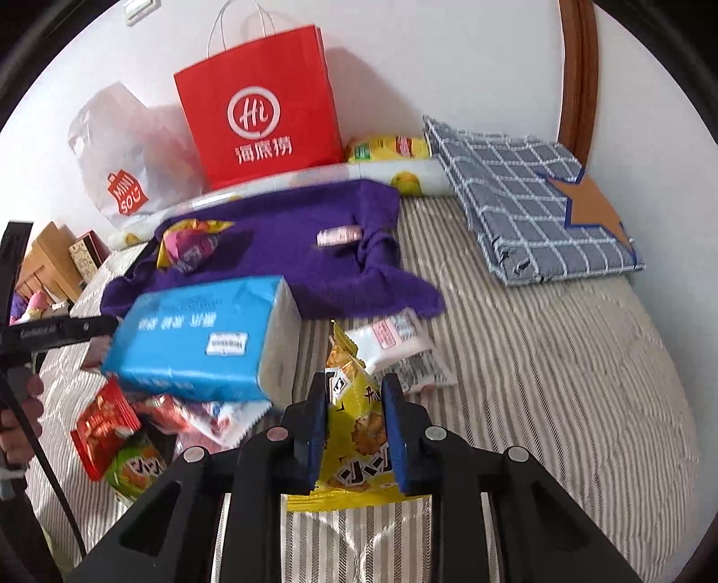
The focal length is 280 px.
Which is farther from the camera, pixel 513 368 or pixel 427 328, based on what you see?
pixel 427 328

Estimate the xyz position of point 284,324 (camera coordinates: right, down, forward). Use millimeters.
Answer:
(-48, 8, 183)

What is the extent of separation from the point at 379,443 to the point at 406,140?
1.541ft

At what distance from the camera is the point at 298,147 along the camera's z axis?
350 millimetres

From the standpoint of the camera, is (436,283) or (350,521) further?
(436,283)

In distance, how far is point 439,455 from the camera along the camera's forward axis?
0.068m

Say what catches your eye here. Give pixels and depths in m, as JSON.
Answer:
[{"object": "yellow snack packet", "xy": [354, 442], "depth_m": 0.102}, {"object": "striped bed", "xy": [561, 359], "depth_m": 0.177}]

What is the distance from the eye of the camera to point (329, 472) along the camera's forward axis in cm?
10.2

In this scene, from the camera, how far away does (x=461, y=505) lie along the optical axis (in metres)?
0.049

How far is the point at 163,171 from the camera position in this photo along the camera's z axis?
0.342 meters

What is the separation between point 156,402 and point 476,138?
20.53 inches

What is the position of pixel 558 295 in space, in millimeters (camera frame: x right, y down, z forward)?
(203, -17, 221)

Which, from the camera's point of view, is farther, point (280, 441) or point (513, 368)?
point (513, 368)

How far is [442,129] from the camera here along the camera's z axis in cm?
31.2

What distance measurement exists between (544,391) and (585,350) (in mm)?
67

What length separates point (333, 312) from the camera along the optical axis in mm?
224

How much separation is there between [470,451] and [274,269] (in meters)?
0.255

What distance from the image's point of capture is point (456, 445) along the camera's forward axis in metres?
0.071
